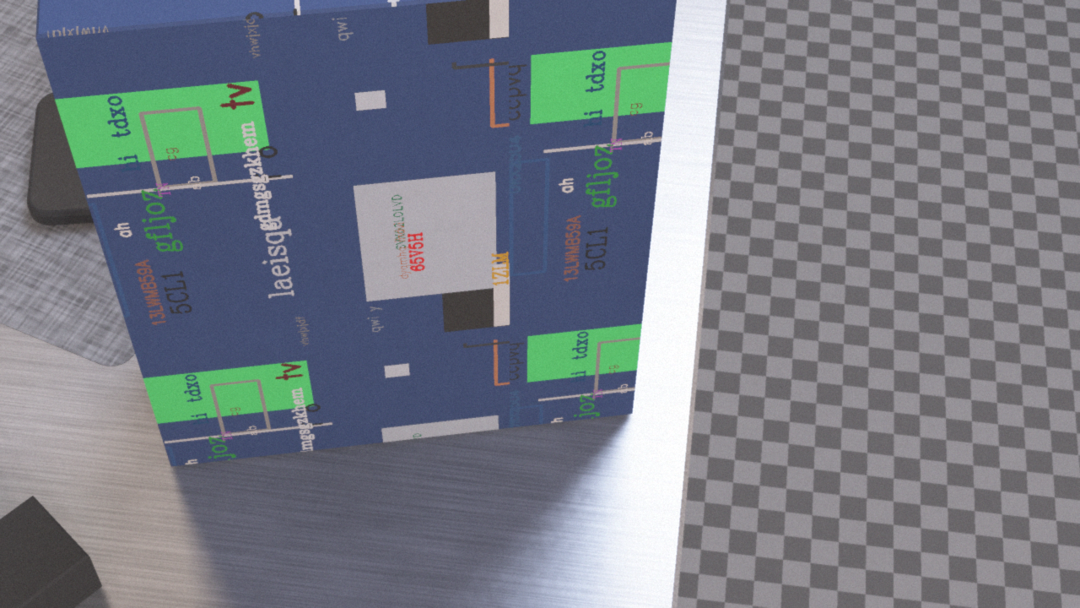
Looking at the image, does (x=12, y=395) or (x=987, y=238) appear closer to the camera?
(x=12, y=395)

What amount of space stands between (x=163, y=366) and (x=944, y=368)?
97.8 cm

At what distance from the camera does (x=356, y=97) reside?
1.510 feet

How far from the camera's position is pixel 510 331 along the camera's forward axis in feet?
1.835

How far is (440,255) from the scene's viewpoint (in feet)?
1.710

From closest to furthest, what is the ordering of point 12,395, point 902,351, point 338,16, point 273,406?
1. point 338,16
2. point 273,406
3. point 12,395
4. point 902,351

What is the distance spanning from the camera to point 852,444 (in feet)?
4.460

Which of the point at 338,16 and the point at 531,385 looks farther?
the point at 531,385

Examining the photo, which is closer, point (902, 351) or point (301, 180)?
point (301, 180)

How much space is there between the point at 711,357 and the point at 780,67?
1.171 ft

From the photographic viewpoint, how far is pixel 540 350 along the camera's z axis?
22.47 inches

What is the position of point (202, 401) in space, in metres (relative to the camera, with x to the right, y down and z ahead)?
(-0.115, 0.033, 0.566)

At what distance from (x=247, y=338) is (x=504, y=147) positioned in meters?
0.117

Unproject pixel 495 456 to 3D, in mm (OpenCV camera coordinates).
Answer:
(-16, 55, 601)

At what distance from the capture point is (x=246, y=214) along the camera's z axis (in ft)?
1.617

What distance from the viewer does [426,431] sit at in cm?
60.1

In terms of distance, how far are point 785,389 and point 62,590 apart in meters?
0.917

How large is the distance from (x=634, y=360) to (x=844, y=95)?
3.502ft

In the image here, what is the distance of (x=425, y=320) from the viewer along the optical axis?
1.796ft

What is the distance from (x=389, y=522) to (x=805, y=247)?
0.953 metres

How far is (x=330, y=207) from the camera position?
0.495m

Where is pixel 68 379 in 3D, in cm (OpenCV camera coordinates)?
(-17.5, 2.8, 61.8)

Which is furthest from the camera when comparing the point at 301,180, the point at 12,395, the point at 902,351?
the point at 902,351
